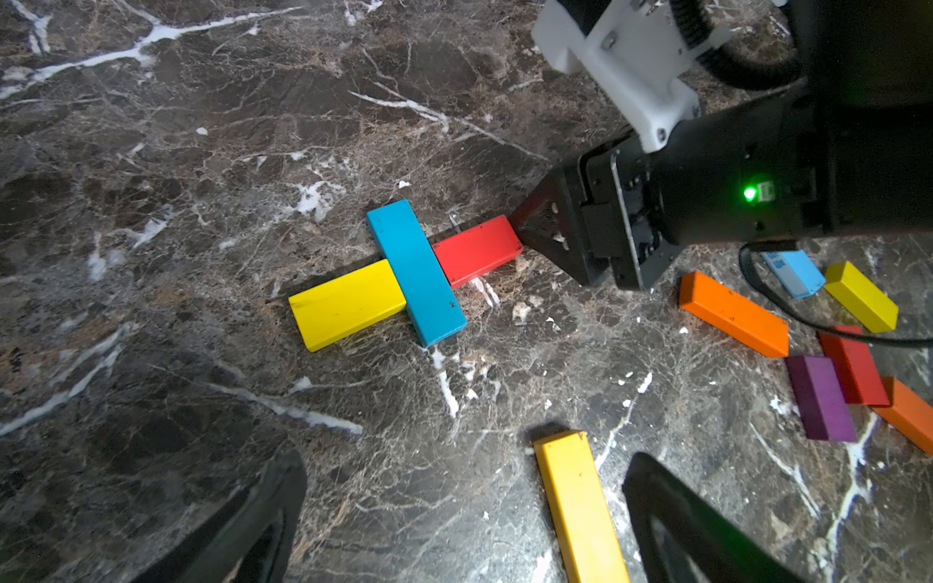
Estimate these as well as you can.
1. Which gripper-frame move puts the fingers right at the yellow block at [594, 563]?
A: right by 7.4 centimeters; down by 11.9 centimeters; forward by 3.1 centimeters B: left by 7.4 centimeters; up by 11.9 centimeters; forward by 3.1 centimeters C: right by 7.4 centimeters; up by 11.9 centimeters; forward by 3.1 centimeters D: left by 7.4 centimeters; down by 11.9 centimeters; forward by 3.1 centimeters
A: right by 7.4 centimeters; down by 11.9 centimeters; forward by 3.1 centimeters
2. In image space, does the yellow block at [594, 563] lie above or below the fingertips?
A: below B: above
A: below
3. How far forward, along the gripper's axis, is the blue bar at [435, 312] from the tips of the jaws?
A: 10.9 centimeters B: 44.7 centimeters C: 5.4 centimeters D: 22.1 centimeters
A: 10.9 centimeters
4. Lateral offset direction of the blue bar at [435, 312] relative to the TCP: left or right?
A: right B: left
B: left
